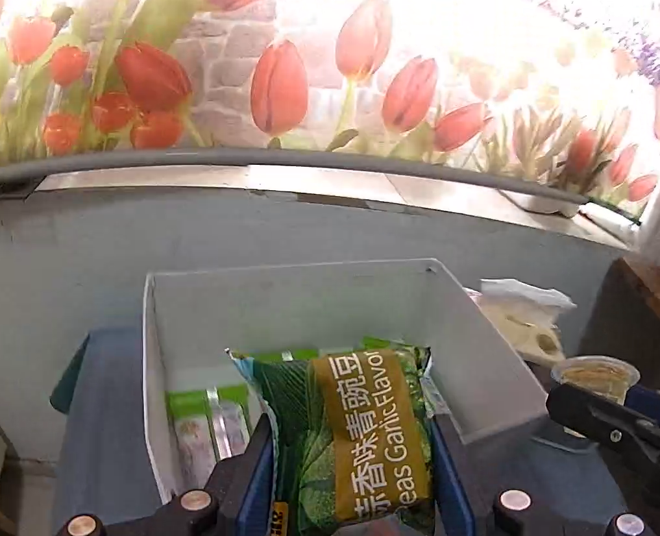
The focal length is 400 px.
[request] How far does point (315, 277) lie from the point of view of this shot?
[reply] About 0.371 meters.
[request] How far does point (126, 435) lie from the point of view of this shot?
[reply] About 0.302 meters.
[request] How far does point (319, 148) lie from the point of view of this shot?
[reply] About 0.432 meters.
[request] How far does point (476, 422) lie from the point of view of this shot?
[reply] About 0.347 meters.
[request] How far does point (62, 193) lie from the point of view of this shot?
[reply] About 0.400 meters.
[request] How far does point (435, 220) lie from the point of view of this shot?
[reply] About 0.522 meters.
